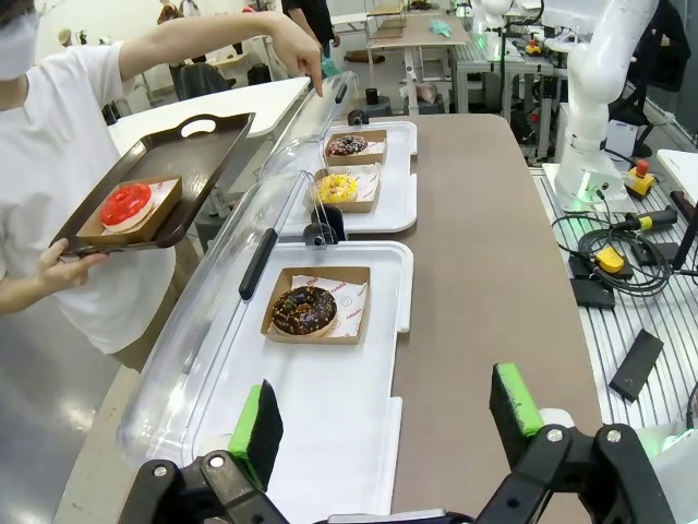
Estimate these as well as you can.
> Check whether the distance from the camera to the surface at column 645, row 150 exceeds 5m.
No.
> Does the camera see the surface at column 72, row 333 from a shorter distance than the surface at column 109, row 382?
No.
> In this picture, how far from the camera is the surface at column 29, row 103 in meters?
Approximately 0.45m.
